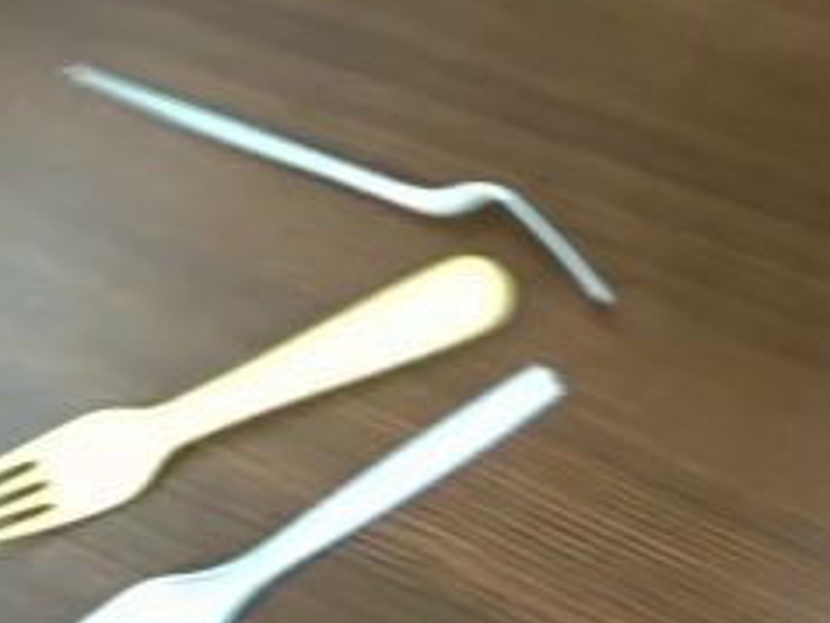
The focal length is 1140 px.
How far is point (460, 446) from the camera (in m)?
0.315
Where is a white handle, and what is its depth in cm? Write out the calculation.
Location: (485, 421)
Endpoints: (244, 576), (556, 375)
Apparent span = √((556 − 244)² + (576 − 375)²) = 371 px
True span ≈ 10.2 cm
Distance = focal length × true span / apparent span = 1140 × 10.2 / 371 = 31.3 cm
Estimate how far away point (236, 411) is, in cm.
31.4
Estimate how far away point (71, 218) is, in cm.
33.0
